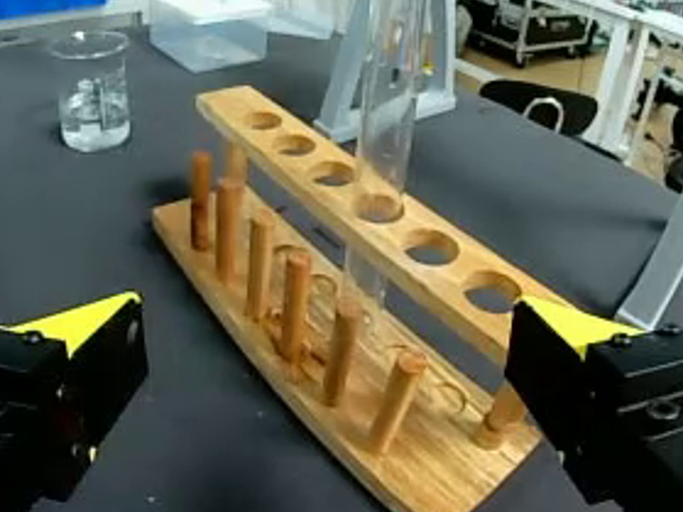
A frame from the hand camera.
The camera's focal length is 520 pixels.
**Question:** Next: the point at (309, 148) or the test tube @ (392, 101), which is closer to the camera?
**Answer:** The test tube @ (392, 101), by the look of it.

